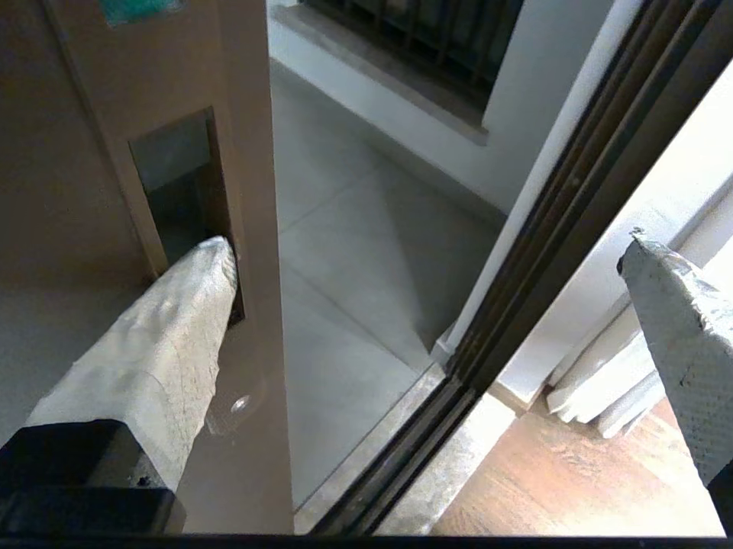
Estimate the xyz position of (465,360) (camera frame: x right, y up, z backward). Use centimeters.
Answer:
(23.4, -20.3, -116.6)

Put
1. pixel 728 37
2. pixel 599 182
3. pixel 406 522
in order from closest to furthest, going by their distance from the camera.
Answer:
1. pixel 728 37
2. pixel 599 182
3. pixel 406 522

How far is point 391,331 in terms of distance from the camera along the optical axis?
1302 millimetres

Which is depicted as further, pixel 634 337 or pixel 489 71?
pixel 489 71

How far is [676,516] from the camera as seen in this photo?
1084 millimetres

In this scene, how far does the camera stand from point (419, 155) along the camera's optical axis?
1.61 metres

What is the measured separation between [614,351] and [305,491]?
70.0 cm

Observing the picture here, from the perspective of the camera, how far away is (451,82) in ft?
4.75

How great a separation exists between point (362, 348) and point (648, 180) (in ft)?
2.62

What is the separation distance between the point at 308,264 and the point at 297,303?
12.4cm

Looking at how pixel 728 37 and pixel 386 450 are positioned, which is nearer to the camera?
pixel 728 37

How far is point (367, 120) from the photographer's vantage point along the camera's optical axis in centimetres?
164.9

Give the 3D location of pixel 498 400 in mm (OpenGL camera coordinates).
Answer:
(317, -305, -1180)

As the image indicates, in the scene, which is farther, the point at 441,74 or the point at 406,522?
the point at 441,74

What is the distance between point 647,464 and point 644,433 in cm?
7.6

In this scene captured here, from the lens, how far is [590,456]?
113.8cm

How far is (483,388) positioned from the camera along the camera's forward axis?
3.856 feet

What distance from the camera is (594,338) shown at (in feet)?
3.10

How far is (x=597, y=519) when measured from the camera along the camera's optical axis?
3.482 feet

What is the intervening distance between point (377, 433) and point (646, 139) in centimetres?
83.3

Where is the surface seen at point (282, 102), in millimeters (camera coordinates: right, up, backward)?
(-282, 582, -1698)

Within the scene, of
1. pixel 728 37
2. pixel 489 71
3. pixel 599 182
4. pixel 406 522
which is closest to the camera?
pixel 728 37

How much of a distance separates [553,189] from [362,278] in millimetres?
710
